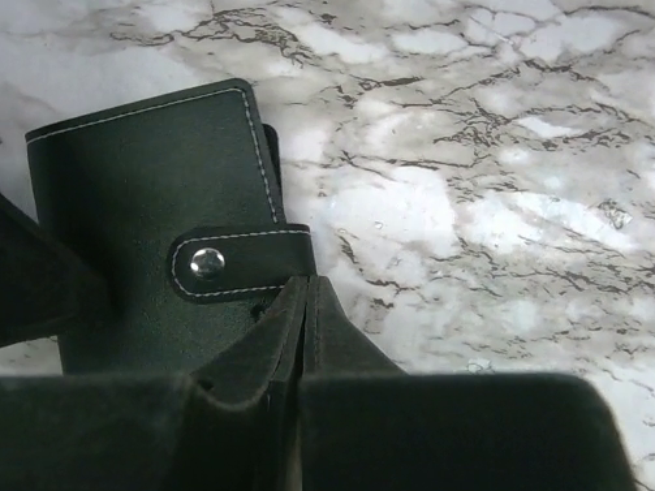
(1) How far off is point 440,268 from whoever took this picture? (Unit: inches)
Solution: I'd estimate 6.7 inches.
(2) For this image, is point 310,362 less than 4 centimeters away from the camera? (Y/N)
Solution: N
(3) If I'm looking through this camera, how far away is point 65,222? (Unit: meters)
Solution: It's about 0.155 meters away.
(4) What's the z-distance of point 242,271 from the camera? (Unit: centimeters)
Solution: It's about 15.0 centimeters away.
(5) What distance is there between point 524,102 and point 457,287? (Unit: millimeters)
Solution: ~66 millimeters
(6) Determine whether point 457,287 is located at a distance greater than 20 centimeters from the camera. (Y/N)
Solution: N
